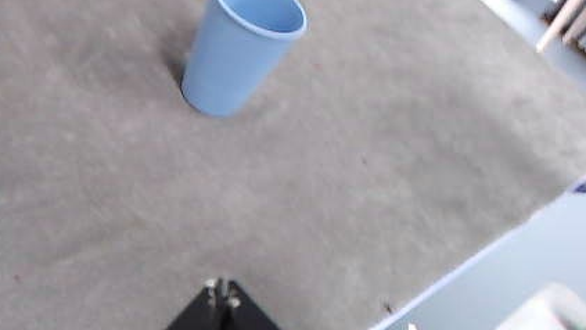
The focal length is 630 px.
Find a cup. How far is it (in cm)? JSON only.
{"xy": [232, 56], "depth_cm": 50.2}
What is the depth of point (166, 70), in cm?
57.6
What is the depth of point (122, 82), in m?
0.541
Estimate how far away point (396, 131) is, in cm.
66.3
